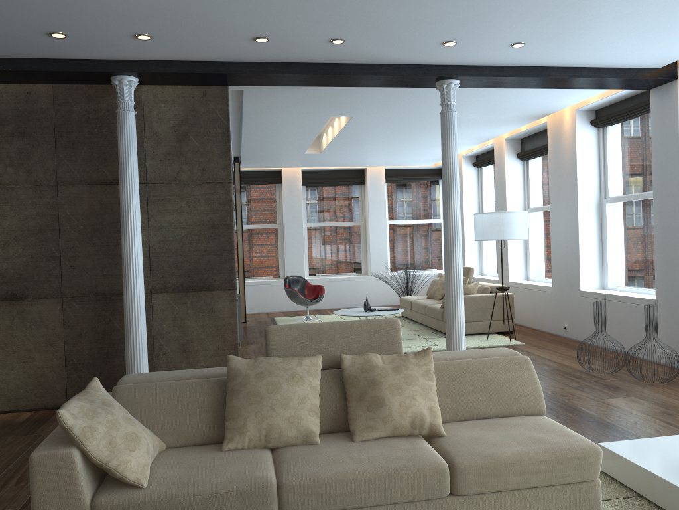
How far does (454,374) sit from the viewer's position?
10.9 ft

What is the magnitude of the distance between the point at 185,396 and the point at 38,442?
2.03m

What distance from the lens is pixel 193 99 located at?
17.9 ft

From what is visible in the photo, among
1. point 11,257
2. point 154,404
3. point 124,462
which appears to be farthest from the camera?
point 11,257

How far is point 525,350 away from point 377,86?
3.70 meters

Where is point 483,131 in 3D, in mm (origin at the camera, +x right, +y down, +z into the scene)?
(2176, -1856, 8871)

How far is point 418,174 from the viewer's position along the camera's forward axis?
43.0ft

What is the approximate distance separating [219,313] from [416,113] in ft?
12.1

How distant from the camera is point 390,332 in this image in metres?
3.38

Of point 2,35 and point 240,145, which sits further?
point 240,145

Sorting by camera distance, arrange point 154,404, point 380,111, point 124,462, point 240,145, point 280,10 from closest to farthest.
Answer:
point 124,462 < point 154,404 < point 280,10 < point 380,111 < point 240,145

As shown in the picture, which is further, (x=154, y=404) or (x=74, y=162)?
(x=74, y=162)

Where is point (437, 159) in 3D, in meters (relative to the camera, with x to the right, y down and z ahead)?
(1.94, -1.90, 11.66)

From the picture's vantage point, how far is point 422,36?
4.64 metres

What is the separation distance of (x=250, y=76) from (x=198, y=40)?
0.74 meters

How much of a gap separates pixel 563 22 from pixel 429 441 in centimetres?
330

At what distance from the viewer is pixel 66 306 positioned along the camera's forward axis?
528 centimetres

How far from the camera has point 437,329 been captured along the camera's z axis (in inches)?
344

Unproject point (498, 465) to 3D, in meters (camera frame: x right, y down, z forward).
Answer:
(0.74, 0.97, 2.72)

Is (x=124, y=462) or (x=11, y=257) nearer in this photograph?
(x=124, y=462)

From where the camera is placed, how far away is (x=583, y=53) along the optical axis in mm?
5216

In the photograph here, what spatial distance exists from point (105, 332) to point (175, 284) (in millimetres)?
748

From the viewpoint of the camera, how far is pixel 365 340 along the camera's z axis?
334cm
